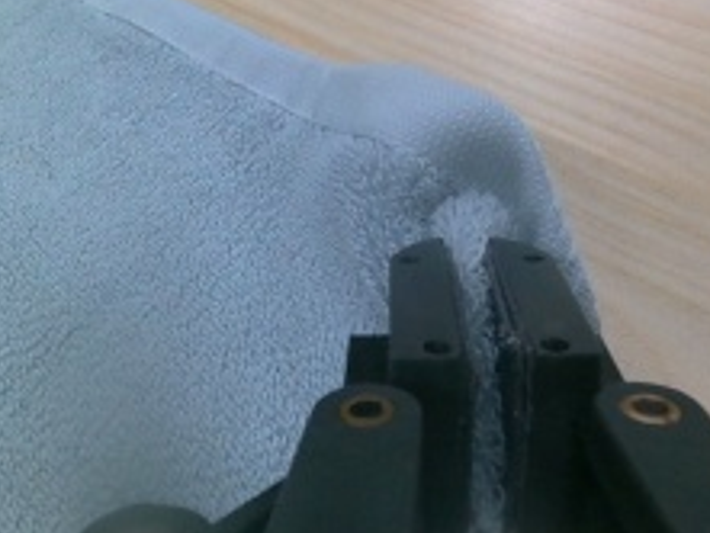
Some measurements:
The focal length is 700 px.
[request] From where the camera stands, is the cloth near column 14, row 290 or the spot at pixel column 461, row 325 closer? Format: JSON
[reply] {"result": "spot at pixel column 461, row 325"}
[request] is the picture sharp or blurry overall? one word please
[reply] blurry
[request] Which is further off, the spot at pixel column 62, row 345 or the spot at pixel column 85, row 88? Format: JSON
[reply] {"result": "spot at pixel column 85, row 88"}
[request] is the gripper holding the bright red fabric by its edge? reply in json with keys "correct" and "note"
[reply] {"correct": false, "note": "the fabric is a pale blue-grey, not bright red"}
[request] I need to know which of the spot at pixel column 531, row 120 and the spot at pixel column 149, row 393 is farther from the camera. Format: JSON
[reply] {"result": "spot at pixel column 531, row 120"}
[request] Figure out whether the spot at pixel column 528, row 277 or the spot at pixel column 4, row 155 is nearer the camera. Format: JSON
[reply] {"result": "spot at pixel column 528, row 277"}
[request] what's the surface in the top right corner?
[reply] a light wood-grain surface
